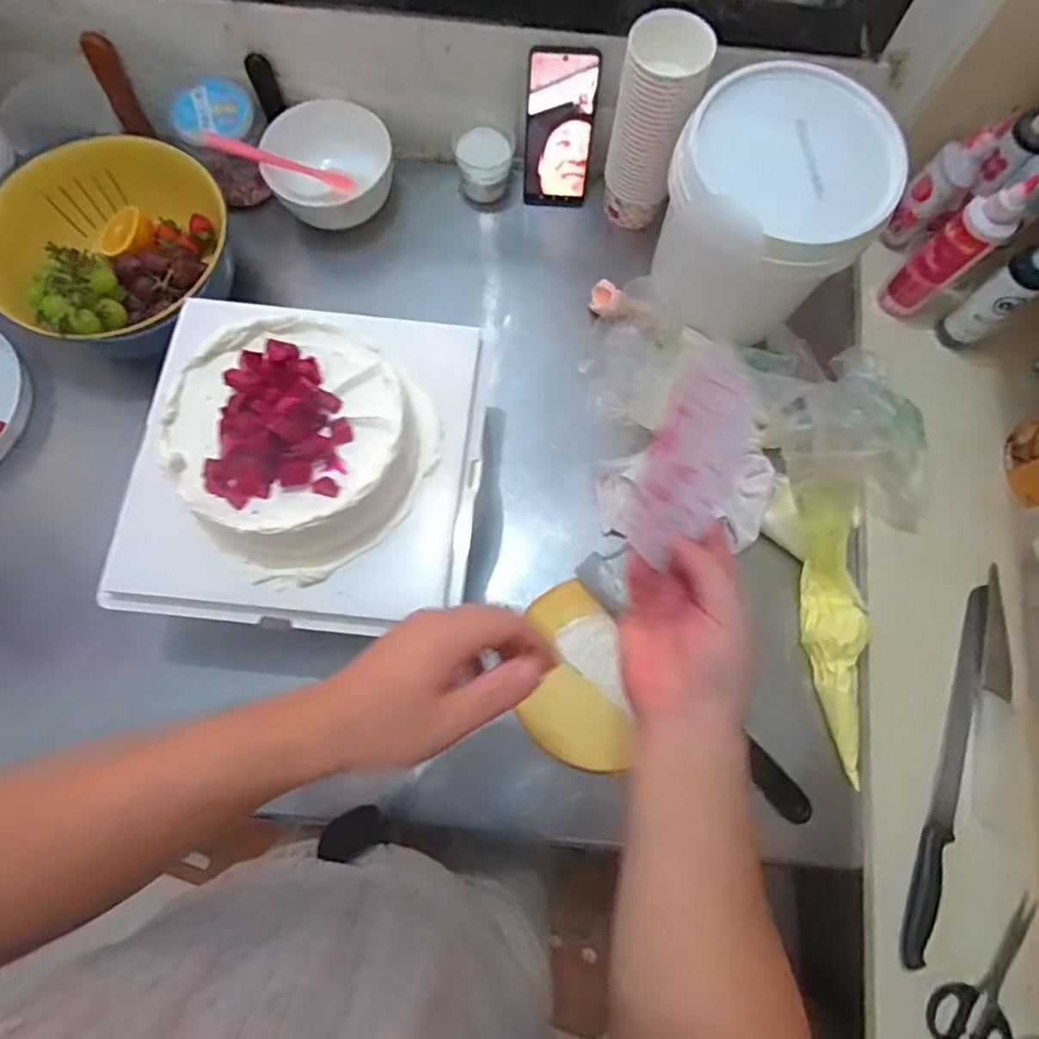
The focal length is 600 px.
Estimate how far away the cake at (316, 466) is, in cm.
47.7
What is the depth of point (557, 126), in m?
0.689
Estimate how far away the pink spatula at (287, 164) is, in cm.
71.2
